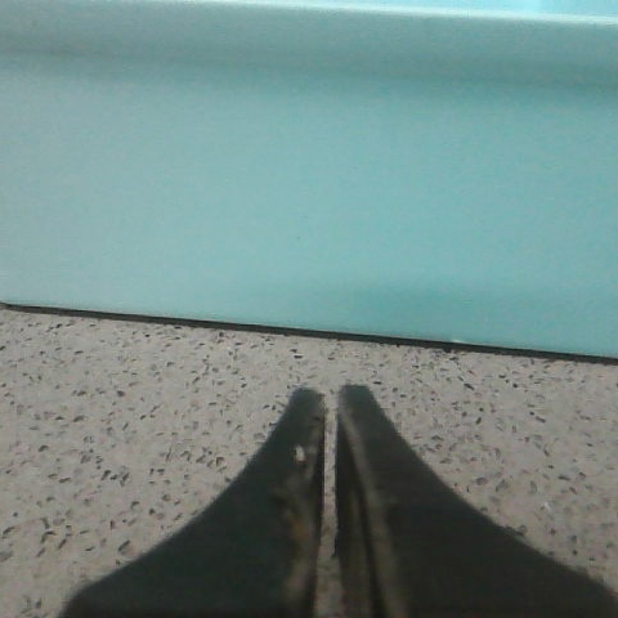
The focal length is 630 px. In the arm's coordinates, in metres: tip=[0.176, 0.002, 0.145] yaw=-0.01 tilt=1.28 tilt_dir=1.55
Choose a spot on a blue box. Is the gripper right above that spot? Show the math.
Blue box: pixel (328, 168)
Going straight down, the gripper lands at: (309, 587)
Offset right in the image ≈ -0.002 m
Offset up in the image ≈ 0.079 m
Image right, in the arm's axes = (cos(yaw), sin(yaw)) = (cos(-0.01), sin(-0.01)) = (1.000, -0.010)
Image up, in the arm's axes = (-sin(yaw), cos(yaw)) = (0.010, 1.000)
Move = offset right * image right + offset up * image up = -0.002 * (1.000, -0.010) + 0.079 * (0.010, 1.000) = (-0.001, 0.079) m
Goal = tip + move = (0.176, 0.002) + (-0.001, 0.079) = (0.175, 0.081) m
Distance to move = sqrt((-0.001)^2 + 0.079^2) = 0.079 m
Lined up (within 0.02 m)? 0.079 >= 0.02, so no
